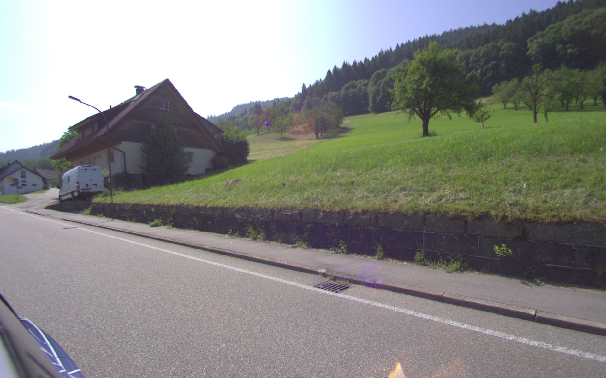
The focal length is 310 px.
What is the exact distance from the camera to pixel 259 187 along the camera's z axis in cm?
1059

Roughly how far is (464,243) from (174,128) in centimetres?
3437

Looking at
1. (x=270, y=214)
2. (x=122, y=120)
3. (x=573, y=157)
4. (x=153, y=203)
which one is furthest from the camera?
(x=122, y=120)

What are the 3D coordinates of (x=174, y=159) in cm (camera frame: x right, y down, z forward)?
(-1209, -272, 3079)

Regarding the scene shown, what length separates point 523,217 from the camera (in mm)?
4894

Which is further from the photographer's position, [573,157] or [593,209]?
[573,157]

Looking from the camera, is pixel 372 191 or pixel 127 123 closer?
pixel 372 191

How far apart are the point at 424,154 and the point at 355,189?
81.8 inches

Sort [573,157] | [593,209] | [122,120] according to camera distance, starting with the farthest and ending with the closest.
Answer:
[122,120]
[573,157]
[593,209]

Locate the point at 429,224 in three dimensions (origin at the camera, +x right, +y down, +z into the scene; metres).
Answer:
(2.43, 0.66, 5.83)

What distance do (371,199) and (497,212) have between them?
245 cm

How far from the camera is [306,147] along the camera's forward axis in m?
63.4

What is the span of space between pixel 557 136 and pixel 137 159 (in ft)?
107

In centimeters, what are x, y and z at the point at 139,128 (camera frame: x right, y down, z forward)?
(-1580, -581, 3145)

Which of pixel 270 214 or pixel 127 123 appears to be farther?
pixel 127 123

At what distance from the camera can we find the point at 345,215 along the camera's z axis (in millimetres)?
7077

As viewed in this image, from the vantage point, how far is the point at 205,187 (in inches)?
518

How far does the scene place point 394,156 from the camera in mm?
8980

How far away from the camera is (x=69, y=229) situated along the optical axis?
14594 mm

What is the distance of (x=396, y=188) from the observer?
687 centimetres

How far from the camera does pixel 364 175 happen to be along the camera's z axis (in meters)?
8.21

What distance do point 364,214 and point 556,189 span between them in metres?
3.25

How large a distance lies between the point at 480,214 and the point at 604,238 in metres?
1.52
